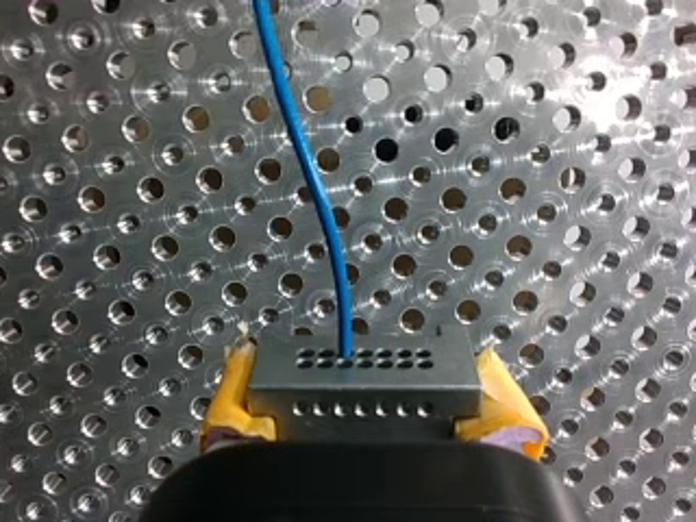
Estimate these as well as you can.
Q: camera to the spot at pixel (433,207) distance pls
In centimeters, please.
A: 22.3 centimeters
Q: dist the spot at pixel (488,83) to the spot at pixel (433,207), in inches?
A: 1.7 inches
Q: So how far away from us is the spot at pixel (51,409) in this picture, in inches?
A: 9.4 inches
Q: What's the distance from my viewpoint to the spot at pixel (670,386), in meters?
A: 0.236 meters
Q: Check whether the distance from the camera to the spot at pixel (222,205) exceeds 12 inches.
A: Nope
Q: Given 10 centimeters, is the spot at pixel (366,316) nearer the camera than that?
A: Nope
